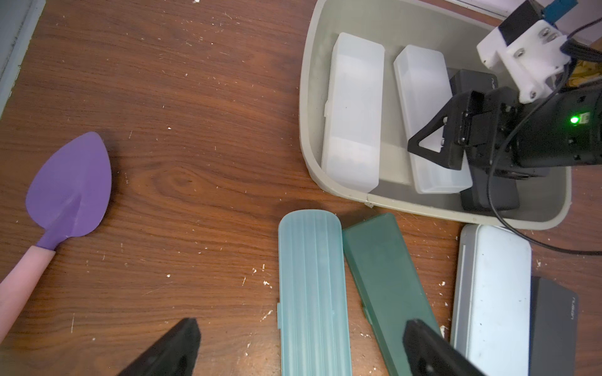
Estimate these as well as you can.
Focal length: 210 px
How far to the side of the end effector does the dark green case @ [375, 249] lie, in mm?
right: 88 millimeters
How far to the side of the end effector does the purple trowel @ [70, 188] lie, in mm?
left: 240 millimeters
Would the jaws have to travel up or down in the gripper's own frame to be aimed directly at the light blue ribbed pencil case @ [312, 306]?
down
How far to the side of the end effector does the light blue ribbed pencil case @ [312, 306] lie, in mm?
right: 13 millimeters
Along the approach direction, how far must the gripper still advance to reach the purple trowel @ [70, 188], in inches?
roughly 5.4 inches
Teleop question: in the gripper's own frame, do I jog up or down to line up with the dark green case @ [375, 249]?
down
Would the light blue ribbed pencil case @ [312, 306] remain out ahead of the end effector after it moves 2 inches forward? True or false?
true
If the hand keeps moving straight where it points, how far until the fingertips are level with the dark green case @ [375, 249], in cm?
roughly 13.5 centimeters
